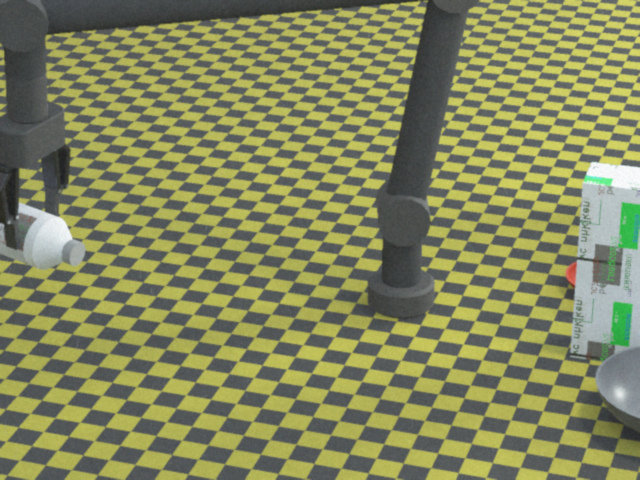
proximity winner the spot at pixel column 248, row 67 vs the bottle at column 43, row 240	The bottle at column 43, row 240
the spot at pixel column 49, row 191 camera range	2.35 metres
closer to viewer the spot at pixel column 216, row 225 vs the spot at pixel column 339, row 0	The spot at pixel column 339, row 0
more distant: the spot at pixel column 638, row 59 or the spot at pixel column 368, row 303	The spot at pixel column 638, row 59
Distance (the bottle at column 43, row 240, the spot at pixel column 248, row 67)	0.89 metres
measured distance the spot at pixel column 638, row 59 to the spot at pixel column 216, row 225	0.92 metres
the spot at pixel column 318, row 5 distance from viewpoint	2.19 metres
